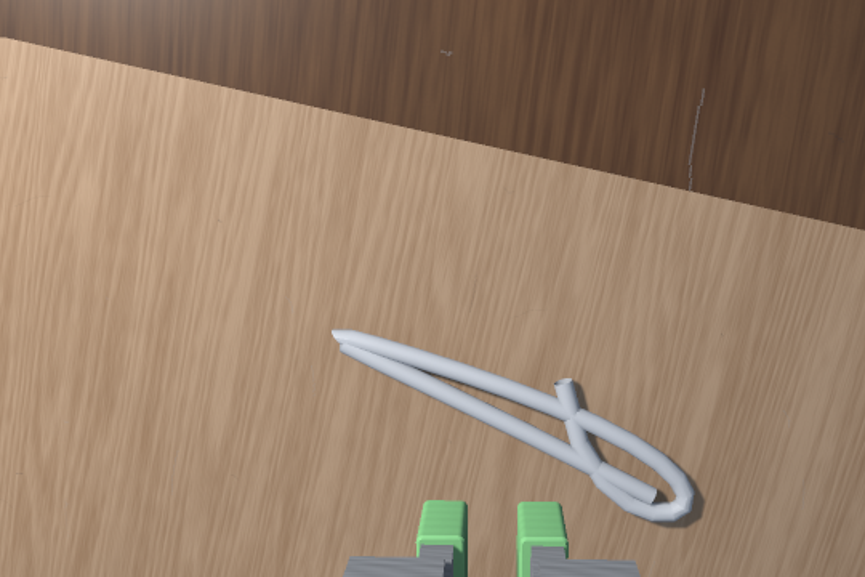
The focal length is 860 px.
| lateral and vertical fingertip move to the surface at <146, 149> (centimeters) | 11.0 left, 7.4 up |
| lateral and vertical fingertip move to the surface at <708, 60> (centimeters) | 6.4 right, 10.1 up |
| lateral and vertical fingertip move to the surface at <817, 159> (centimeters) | 9.8 right, 7.1 up |
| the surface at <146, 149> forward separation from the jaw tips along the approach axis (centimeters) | 11.7 |
